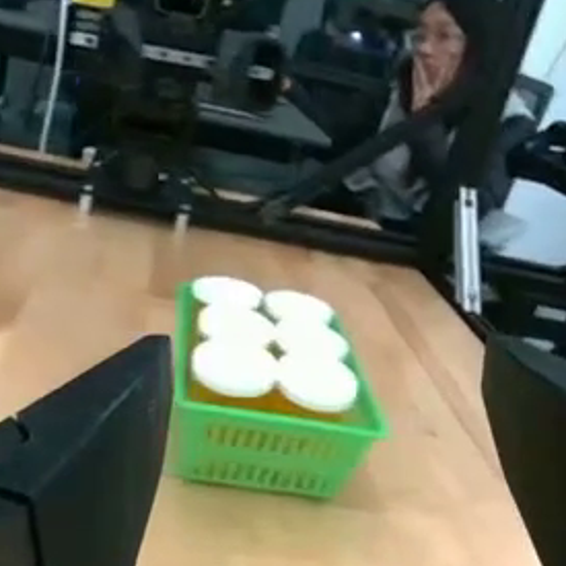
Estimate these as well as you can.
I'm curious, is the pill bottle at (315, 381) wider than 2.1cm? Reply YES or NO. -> YES
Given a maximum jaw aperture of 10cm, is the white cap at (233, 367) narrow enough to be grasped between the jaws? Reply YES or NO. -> YES
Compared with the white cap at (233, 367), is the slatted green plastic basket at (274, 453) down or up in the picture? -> down
